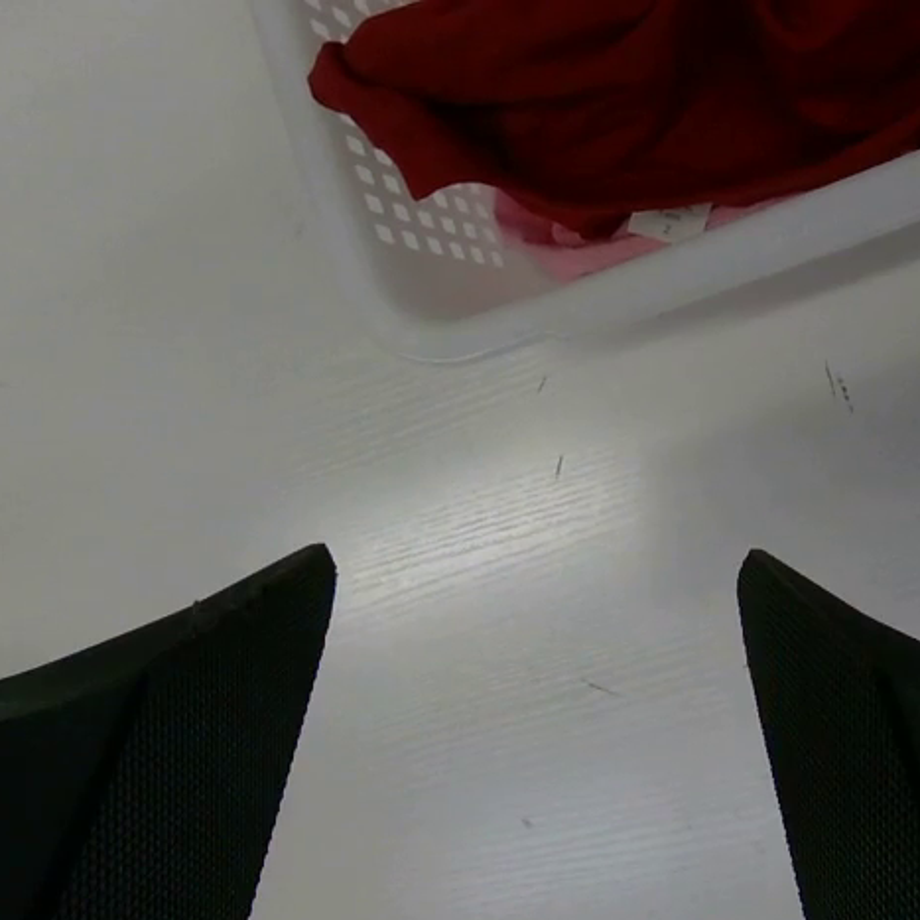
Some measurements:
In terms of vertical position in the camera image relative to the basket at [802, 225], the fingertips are further down.
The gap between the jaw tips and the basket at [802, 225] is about 12.4 cm.
